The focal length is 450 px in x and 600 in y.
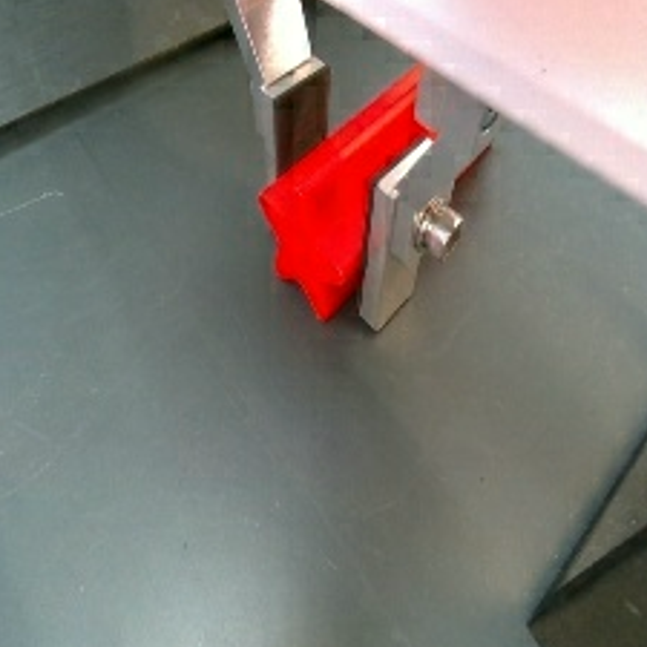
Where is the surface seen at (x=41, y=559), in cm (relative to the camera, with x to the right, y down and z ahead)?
(-6.8, 4.3, 10.5)

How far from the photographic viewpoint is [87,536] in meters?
0.108

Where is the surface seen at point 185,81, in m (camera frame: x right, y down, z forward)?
(-0.062, -0.082, 0.202)

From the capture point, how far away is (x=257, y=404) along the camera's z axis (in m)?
0.127

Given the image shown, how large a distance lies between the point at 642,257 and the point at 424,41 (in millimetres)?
126

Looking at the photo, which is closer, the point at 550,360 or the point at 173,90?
the point at 550,360

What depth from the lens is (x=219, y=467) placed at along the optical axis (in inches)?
4.63

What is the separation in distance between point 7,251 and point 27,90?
0.183 ft

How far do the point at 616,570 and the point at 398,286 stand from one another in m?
0.077

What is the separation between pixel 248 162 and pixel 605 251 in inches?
5.21

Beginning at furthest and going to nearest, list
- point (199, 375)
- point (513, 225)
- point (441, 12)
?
1. point (513, 225)
2. point (199, 375)
3. point (441, 12)

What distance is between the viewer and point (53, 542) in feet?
0.350

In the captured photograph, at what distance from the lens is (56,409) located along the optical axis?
4.87 inches

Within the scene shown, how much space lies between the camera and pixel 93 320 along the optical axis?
0.456 ft

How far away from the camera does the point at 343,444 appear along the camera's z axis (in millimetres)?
122

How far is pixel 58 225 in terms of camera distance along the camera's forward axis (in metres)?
0.158

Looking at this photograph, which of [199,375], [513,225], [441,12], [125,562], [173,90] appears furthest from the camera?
[173,90]

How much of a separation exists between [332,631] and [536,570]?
0.051 m

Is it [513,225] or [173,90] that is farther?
[173,90]

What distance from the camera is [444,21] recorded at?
2.90 inches

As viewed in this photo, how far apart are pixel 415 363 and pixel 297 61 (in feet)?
0.264

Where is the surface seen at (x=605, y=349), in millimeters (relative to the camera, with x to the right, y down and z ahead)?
(87, 6, 141)
